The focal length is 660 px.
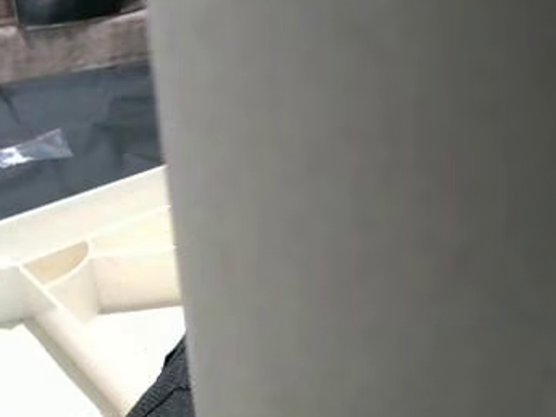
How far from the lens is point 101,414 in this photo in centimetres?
26.5

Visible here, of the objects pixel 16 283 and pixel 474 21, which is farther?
pixel 16 283

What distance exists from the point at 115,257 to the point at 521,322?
0.960ft

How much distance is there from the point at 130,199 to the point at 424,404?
353 millimetres

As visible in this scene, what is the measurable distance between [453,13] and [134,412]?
6.0 cm

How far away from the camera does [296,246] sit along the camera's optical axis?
0.165 ft

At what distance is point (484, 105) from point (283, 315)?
0.023 metres

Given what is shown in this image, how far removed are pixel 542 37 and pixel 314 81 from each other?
15 mm

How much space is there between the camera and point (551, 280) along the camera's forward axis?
0.151 ft

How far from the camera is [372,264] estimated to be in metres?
0.049

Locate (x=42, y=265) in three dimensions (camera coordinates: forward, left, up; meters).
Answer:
(0.319, 0.111, -0.028)

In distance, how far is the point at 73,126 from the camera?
1.881 feet

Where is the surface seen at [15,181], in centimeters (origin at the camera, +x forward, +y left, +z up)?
(47.9, 18.6, 1.8)

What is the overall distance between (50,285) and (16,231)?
0.200ft

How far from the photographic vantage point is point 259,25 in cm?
4.6

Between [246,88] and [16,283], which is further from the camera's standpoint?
[16,283]

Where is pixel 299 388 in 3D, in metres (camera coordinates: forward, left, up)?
(0.054, -0.002, -0.015)

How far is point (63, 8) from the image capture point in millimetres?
1015

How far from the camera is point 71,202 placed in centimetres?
37.8

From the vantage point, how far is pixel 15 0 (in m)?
0.979
